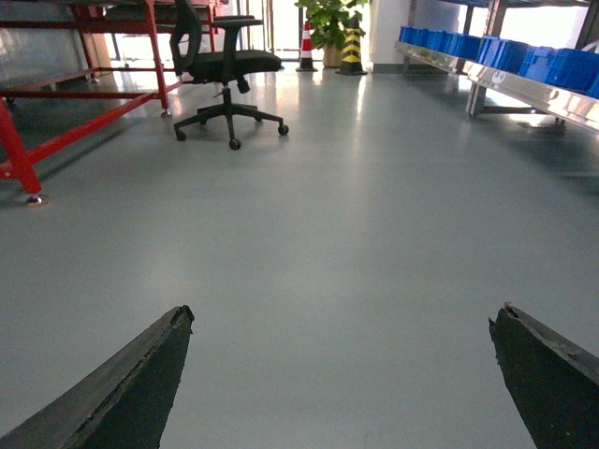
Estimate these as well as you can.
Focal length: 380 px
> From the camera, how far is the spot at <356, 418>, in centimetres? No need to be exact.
70 cm or so.
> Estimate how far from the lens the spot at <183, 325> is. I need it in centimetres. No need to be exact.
It's roughly 10 cm from the lens.
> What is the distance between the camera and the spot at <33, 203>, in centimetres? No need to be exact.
It's about 145 cm away.
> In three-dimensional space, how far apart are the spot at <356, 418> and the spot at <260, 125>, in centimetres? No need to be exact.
Somewhere around 205 cm.
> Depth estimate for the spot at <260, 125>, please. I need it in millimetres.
Its depth is about 2429 mm.
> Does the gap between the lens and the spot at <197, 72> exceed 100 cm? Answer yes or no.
yes
